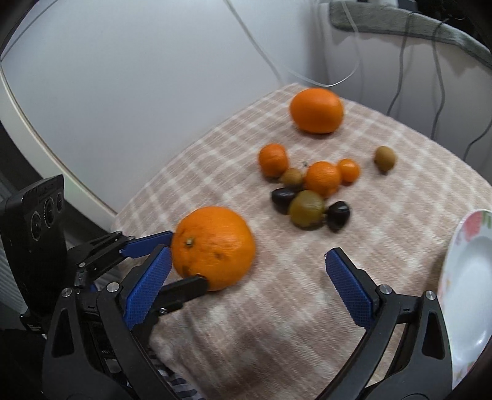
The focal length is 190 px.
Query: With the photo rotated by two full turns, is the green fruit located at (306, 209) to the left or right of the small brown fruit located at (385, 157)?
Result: left
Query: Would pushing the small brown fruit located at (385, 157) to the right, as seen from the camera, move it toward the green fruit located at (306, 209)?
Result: no
